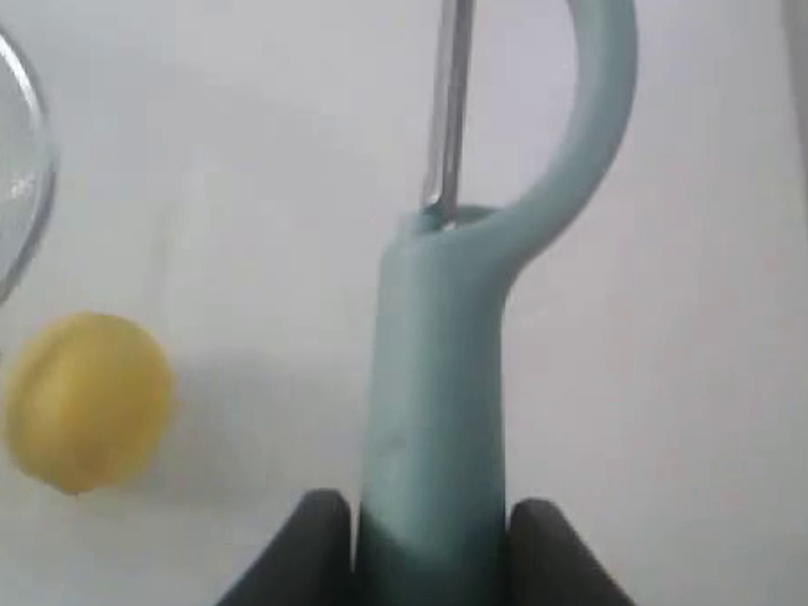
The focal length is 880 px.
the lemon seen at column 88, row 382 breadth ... 5.5 centimeters
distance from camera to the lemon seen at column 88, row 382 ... 31.1 centimeters
